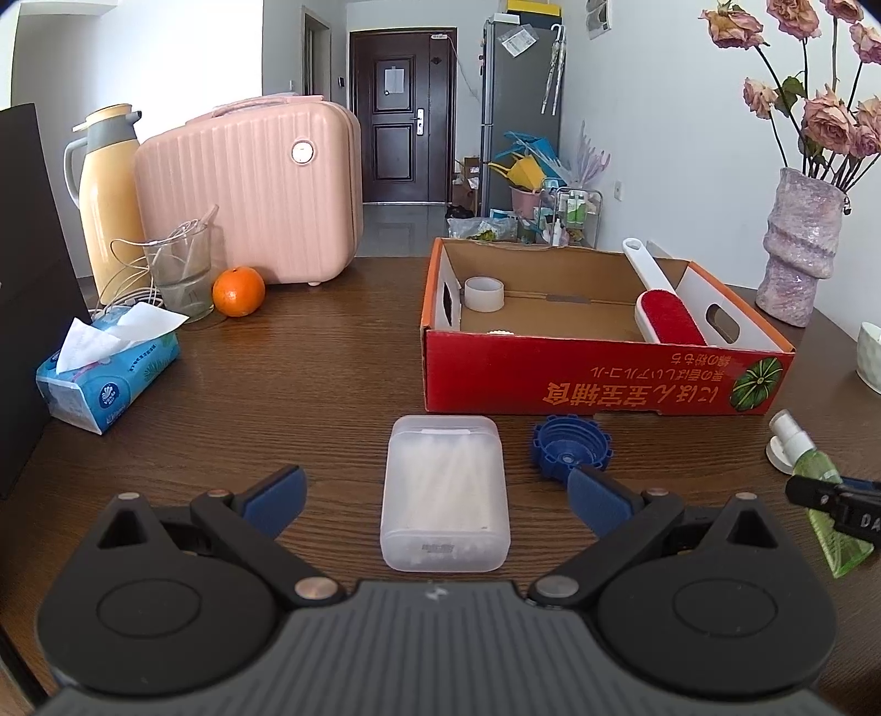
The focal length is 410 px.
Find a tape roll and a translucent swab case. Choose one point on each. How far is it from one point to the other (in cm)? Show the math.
Tape roll: at (483, 293), depth ≈ 44.4 cm
Translucent swab case: at (445, 496), depth ≈ 19.9 cm
Gap across the image ≈ 15.2 cm
Depth gap = 44.4 − 19.9 = 24.5 cm
Straight-line distance = √(gap across the image² + depth gap²) = √(15.2² + 24.5²) = 28.8 cm
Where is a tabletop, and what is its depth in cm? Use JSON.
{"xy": [309, 375], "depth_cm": 35.2}
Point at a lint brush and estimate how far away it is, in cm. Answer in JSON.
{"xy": [664, 303], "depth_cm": 36.5}
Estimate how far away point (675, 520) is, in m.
0.08
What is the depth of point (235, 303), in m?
0.42
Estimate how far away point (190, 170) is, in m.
0.40
